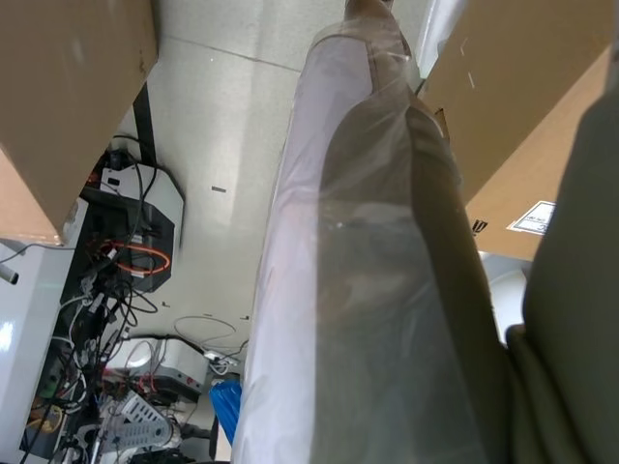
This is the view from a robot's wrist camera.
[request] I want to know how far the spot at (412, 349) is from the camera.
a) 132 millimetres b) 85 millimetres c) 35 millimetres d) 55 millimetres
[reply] b
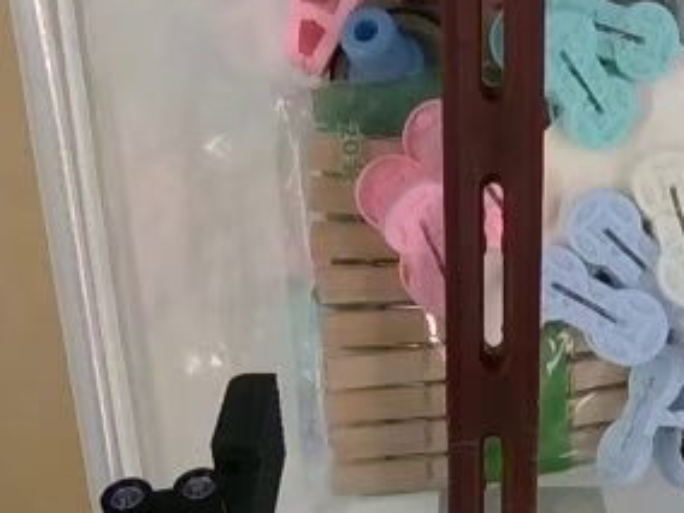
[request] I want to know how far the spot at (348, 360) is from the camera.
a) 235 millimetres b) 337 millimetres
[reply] b
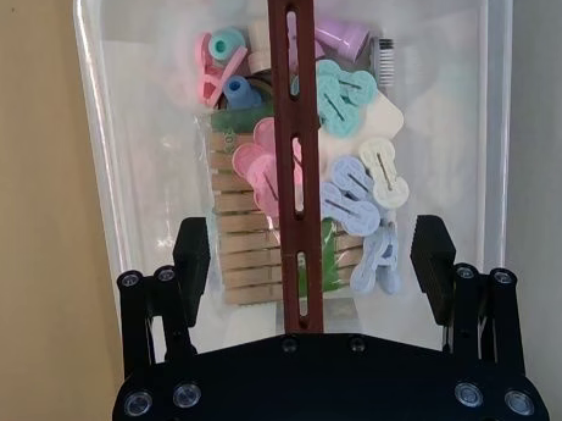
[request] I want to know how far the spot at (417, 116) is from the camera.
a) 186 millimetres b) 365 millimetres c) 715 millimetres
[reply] b
